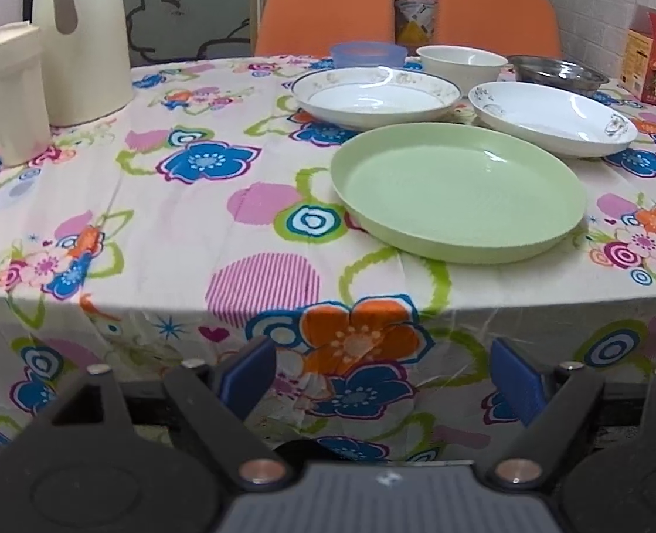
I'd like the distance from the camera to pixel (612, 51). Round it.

Pixel (612, 51) sits about 91 centimeters away.

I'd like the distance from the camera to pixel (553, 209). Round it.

Pixel (553, 209) sits about 28 centimeters away.

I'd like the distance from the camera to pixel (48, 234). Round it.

Pixel (48, 234) sits about 28 centimeters away.

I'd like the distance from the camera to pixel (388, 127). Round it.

Pixel (388, 127) sits about 35 centimeters away.

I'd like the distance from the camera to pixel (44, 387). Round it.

Pixel (44, 387) sits about 28 centimeters away.

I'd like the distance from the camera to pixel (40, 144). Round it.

Pixel (40, 144) sits about 40 centimeters away.

